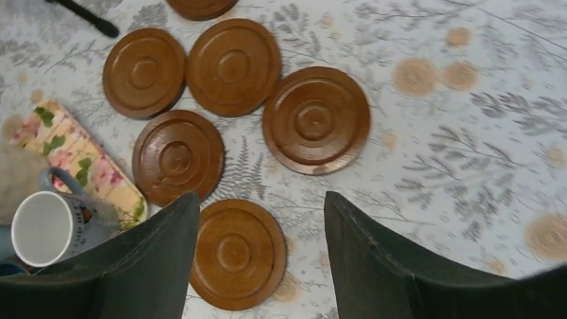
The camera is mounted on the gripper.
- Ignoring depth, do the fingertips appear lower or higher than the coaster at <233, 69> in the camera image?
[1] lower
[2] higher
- 1
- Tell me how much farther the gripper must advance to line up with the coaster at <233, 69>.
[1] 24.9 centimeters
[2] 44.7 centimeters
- 1
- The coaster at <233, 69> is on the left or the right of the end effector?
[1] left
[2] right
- 1
